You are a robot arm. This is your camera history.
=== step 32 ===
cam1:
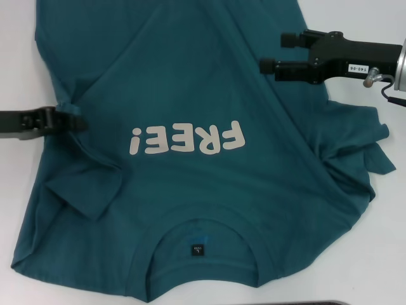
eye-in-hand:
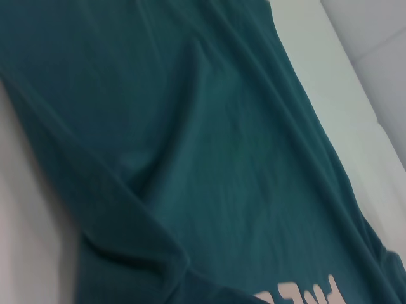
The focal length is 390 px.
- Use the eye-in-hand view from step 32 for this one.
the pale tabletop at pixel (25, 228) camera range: 19.3 cm.
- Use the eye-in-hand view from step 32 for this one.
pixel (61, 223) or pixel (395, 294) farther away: Pixel (395, 294).
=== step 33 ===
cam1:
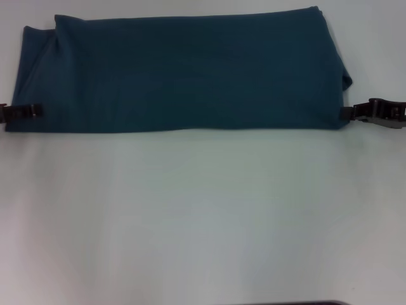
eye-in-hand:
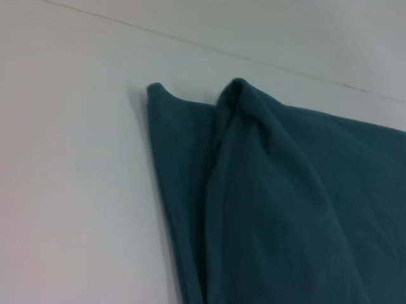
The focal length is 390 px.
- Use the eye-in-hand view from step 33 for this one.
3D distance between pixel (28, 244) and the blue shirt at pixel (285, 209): 16.3 cm.
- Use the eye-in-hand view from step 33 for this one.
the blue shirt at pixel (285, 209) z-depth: 26.8 cm.
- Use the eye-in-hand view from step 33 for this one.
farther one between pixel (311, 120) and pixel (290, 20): Pixel (290, 20).
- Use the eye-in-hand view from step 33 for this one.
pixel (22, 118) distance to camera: 23.2 cm.
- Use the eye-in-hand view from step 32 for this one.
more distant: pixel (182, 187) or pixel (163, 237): Pixel (182, 187).
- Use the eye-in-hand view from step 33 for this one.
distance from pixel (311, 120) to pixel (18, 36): 25.1 cm.
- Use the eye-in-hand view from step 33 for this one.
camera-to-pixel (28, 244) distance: 18.8 cm.
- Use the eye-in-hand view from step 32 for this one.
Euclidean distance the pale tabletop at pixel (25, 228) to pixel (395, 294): 38.6 cm.
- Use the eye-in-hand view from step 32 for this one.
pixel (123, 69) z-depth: 29.8 cm.
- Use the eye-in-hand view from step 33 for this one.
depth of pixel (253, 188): 26.5 cm.
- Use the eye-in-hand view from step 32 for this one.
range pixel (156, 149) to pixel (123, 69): 7.1 cm.
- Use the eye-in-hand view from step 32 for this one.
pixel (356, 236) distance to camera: 42.3 cm.
